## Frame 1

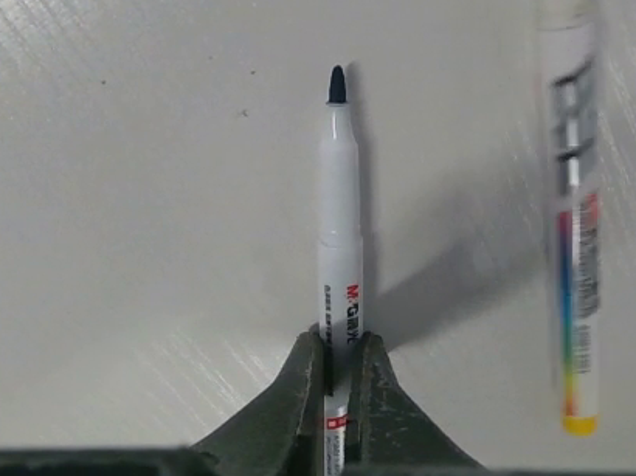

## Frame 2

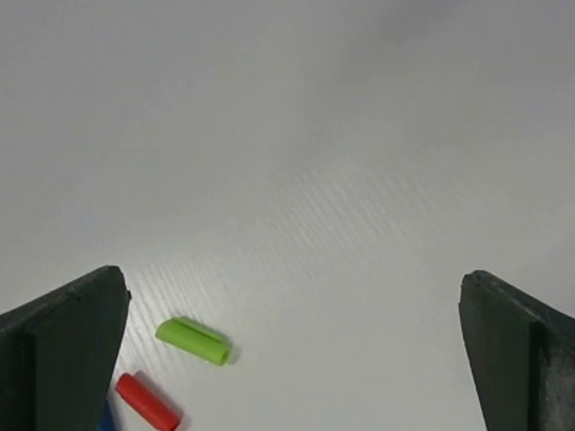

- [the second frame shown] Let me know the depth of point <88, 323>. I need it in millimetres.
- 124 millimeters
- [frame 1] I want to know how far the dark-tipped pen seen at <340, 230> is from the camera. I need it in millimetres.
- 122 millimeters
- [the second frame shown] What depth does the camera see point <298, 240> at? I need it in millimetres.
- 305 millimeters
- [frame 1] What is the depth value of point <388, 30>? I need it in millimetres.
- 106 millimeters
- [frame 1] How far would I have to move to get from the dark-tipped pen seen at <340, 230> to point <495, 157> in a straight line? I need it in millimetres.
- 33 millimeters
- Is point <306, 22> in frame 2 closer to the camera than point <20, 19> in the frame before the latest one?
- no
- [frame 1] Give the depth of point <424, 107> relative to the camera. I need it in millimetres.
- 112 millimeters
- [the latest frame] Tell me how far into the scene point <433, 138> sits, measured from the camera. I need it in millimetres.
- 288 millimeters
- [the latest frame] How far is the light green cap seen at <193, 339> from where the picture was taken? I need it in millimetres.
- 311 millimeters
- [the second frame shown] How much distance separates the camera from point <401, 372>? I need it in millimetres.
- 280 millimeters
